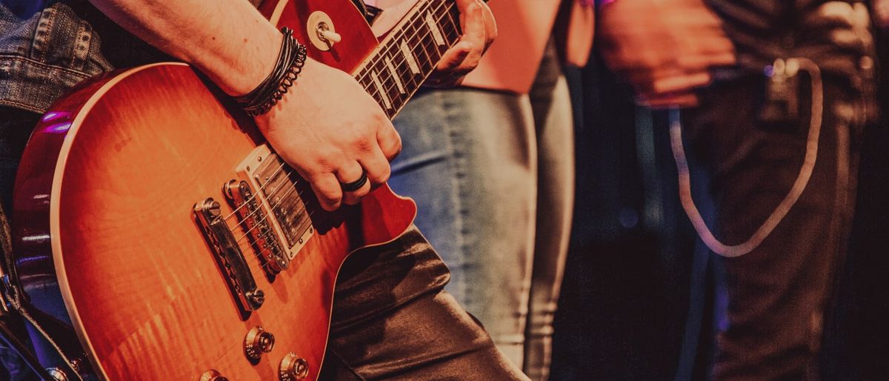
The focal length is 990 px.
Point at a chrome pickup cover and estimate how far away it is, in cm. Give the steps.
Pixel: (279, 197)
Endpoints: (255, 149), (303, 244)
Size in the image = √((303 − 255)² + (244 − 149)²) = 106 px
Real size ≈ 8.5 cm
Distance from the camera = focal length × real size ÷ size in the image = 990 × 8.5 ÷ 106 = 79.4 cm
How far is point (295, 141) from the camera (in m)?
0.777
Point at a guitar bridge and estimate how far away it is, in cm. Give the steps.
Pixel: (230, 256)
Endpoints: (201, 201), (254, 309)
Size in the image = √((254 − 201)² + (309 − 201)²) = 120 px
Real size ≈ 8.7 cm
Distance from the camera = focal length × real size ÷ size in the image = 990 × 8.7 ÷ 120 = 71.8 cm
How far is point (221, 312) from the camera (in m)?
0.712
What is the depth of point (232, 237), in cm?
71.8
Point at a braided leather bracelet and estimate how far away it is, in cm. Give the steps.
Pixel: (275, 78)
Endpoints: (250, 115), (299, 44)
Size in the image = √((299 − 250)² + (115 − 44)²) = 86 px
Real size ≈ 6.7 cm
Distance from the camera = focal length × real size ÷ size in the image = 990 × 6.7 ÷ 86 = 77.1 cm
